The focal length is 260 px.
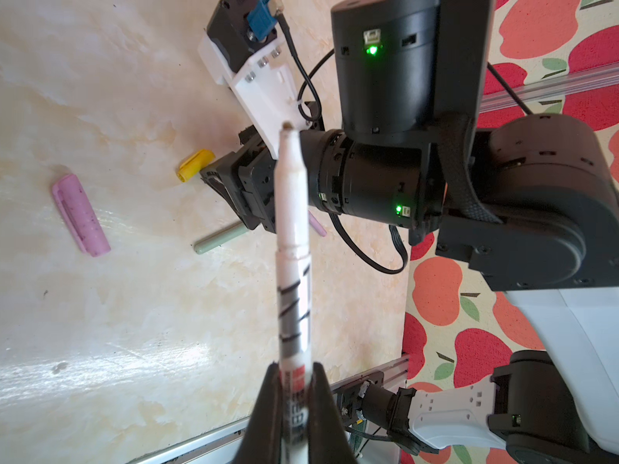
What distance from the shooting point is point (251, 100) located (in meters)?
0.175

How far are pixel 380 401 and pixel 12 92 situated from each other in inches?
24.59

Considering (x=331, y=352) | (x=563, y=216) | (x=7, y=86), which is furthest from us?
(x=331, y=352)

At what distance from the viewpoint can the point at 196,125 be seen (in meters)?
0.255

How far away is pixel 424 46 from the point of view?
112 mm

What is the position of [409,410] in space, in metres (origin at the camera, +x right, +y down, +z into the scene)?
(0.168, 0.285, 0.463)

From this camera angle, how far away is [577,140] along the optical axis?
138 millimetres

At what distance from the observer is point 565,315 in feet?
0.536

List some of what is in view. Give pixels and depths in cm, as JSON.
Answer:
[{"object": "white-grey pen", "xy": [291, 241], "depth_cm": 6.8}]

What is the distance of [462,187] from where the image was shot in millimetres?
132

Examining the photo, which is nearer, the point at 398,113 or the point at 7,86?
the point at 398,113

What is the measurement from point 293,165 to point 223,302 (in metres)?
0.257

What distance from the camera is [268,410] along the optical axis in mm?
70

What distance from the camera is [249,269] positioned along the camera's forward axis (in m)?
0.316

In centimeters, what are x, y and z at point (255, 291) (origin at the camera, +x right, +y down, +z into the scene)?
(-7.0, 7.0, 32.4)

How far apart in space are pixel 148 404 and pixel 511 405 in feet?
1.160

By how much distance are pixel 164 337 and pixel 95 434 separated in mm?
77

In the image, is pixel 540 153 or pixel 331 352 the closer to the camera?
pixel 540 153
